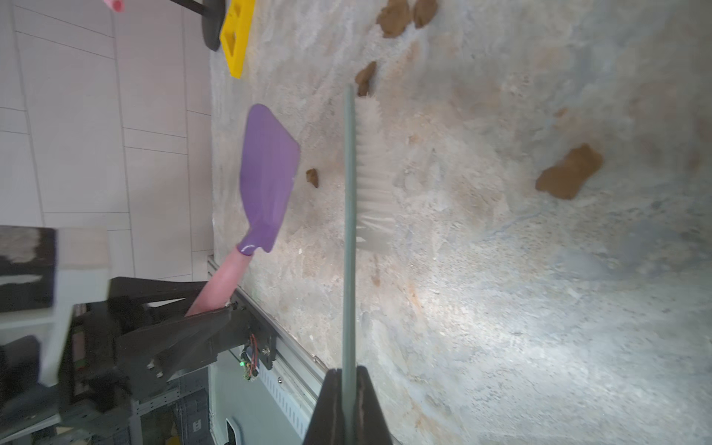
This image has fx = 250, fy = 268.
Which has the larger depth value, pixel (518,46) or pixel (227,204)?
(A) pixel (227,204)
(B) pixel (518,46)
(A)
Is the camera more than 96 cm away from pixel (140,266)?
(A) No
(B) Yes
(A)
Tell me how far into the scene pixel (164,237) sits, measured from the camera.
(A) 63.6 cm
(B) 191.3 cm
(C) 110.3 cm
(A)
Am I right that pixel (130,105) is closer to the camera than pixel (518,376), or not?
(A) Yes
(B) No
(B)
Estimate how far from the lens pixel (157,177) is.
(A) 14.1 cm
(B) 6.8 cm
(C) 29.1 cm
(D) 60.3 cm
(D)
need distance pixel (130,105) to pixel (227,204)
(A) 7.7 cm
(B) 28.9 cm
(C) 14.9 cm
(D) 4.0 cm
(B)
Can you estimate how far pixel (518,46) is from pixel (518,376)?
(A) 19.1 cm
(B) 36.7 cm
(A)
